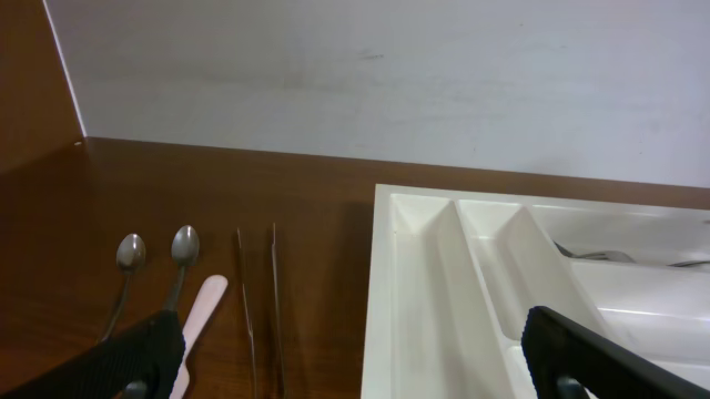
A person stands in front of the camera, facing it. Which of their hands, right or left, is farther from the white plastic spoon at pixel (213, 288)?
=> Left.
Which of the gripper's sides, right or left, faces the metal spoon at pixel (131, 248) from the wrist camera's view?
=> Left.
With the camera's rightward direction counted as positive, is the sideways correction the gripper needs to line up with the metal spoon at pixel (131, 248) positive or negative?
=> Negative.
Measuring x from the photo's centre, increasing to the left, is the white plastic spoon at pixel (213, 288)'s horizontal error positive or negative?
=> Positive.
